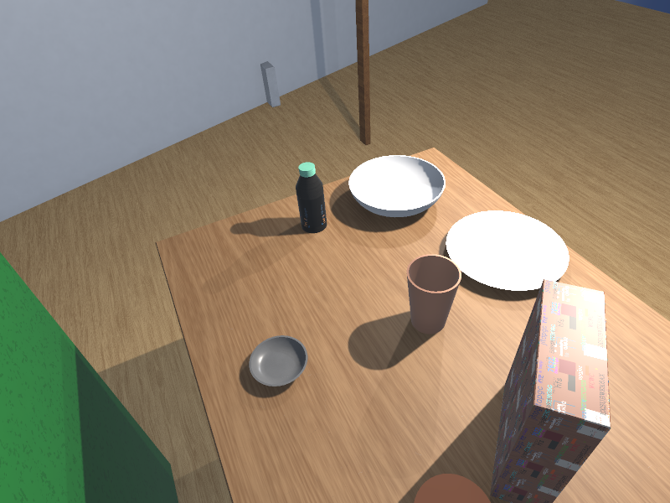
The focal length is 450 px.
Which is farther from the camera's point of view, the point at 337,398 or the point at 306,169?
the point at 306,169

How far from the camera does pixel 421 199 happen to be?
3.096 feet

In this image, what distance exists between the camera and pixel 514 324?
2.308 feet

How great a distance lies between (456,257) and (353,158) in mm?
1992

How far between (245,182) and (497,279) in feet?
6.703

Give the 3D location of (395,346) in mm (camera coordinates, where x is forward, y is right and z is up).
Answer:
(688, 94, -147)

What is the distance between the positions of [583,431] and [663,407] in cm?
31.5

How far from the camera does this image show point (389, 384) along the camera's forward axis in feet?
2.108

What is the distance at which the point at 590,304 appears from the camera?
45.1cm

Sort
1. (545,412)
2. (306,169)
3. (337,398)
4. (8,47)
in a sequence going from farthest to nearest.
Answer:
(8,47) → (306,169) → (337,398) → (545,412)

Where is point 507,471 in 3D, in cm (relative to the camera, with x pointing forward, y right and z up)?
(47.3, 18.3, -23.3)

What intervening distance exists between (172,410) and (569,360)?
1483mm

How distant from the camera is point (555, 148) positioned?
8.598ft

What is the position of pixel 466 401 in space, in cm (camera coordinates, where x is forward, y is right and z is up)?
(61.6, 18.2, -20.6)

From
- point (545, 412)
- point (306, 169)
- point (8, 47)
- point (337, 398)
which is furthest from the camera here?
point (8, 47)

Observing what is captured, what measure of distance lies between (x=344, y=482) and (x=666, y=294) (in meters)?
1.819

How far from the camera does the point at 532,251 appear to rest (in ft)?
2.658

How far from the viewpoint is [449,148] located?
2.700 m

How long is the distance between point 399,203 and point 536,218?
150.8cm

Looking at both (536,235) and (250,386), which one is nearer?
(250,386)

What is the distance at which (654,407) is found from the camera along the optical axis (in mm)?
592

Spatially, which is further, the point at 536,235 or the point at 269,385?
the point at 536,235

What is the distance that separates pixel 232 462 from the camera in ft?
1.894
